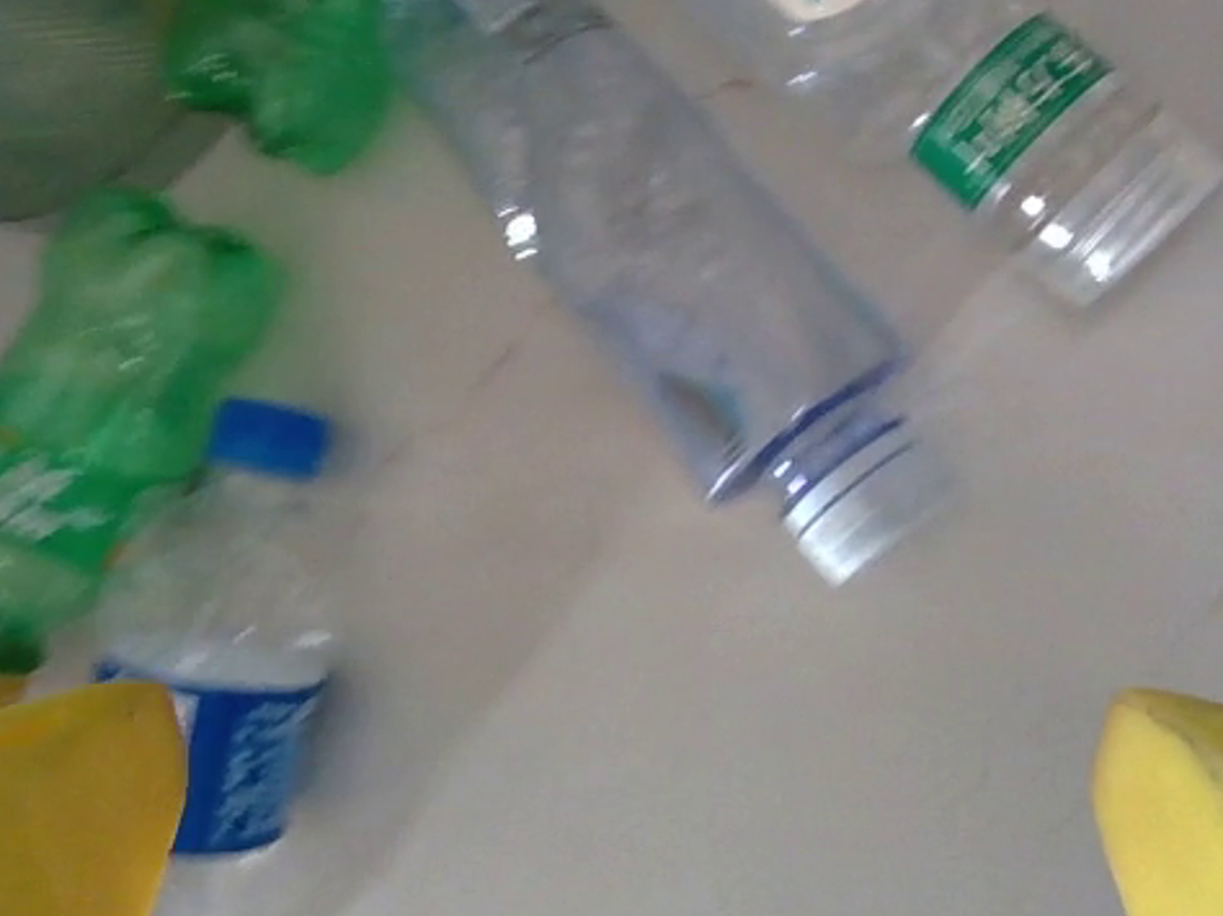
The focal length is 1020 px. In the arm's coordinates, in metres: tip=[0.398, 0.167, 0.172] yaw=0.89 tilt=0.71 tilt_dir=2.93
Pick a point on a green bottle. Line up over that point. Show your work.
Green bottle: pixel (156, 303)
Spot straight below the gripper: (873, 613)
Offset right in the picture ≈ -0.177 m
Offset up in the picture ≈ 0.078 m
Picture right, in the arm's axes = (cos(yaw), sin(yaw)) = (cos(0.89), sin(0.89)) = (0.629, 0.777)
Picture up, in the arm's axes = (-sin(yaw), cos(yaw)) = (-0.777, 0.629)
Move = offset right × picture right + offset up × picture up = -0.177 × (0.629, 0.777) + 0.078 × (-0.777, 0.629) = (-0.172, -0.088) m
Goal = tip + move = (0.398, 0.167) + (-0.172, -0.088) = (0.226, 0.079) m
Distance to move = √((-0.172)² + (-0.088)²) = 0.193 m
Lined up to begin with (within 0.02 m)? 0.193 ≥ 0.02, so no
